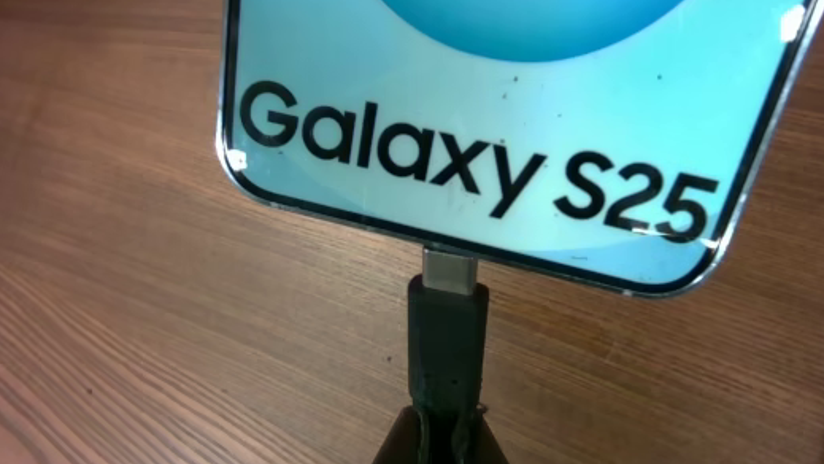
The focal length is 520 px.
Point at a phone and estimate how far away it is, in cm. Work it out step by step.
Pixel: (505, 108)
Edge pixels: (219, 127), (773, 127)
Size in pixels = 773 - 219 = 554 px
Actual size ≈ 7.0 cm
Depth = focal length × actual size / size in pixels = 520 × 7.0 / 554 = 6.6 cm
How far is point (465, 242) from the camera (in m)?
0.07
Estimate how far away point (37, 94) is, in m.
0.50
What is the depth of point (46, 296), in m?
0.43
